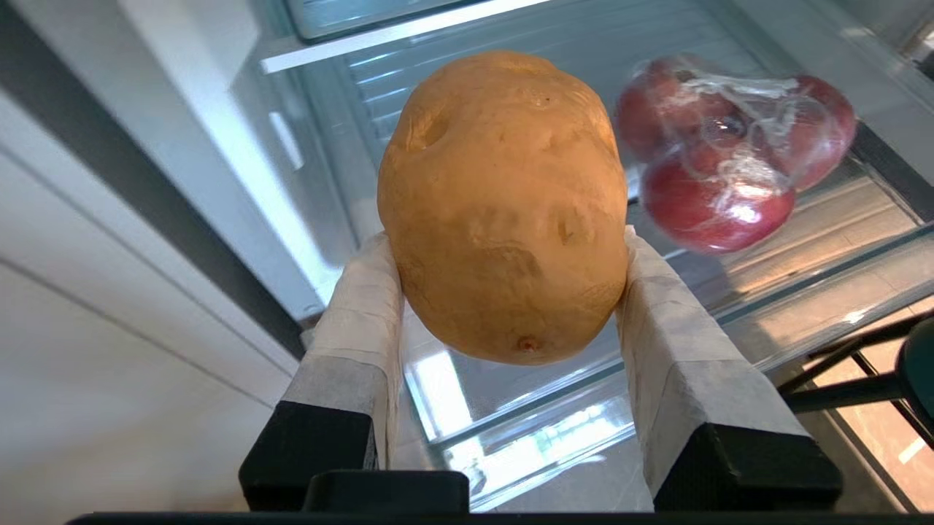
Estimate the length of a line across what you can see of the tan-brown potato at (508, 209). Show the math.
Real size ≈ 5.4 cm
Endpoints: (389, 239), (624, 181)
Apparent size = sqrt((624 - 389)^2 + (239 - 181)^2) = 242 px
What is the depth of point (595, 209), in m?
0.097
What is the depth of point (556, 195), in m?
0.094
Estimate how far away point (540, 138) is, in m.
0.097
